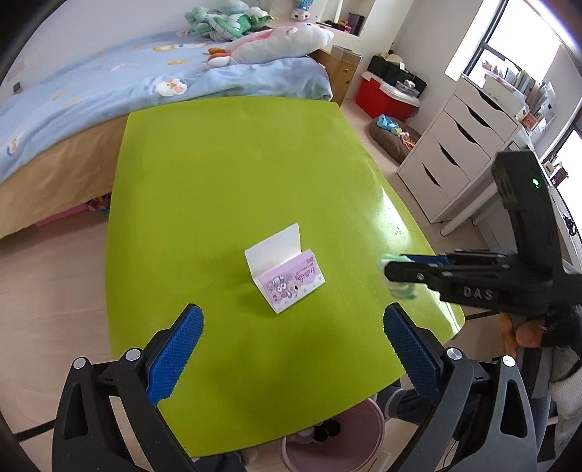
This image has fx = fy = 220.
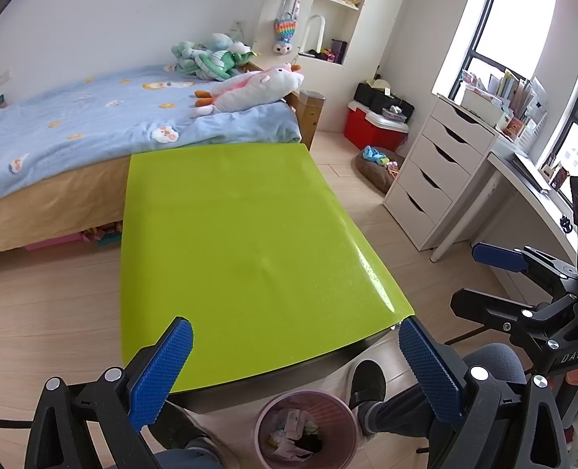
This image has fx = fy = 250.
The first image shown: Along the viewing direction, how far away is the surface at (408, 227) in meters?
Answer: Approximately 0.336 m.
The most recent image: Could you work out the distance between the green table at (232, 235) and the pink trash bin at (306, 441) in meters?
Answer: Approximately 0.521 m.
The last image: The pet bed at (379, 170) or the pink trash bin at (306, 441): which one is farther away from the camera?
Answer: The pet bed.
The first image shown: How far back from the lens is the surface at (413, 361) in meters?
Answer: Approximately 0.074 m.
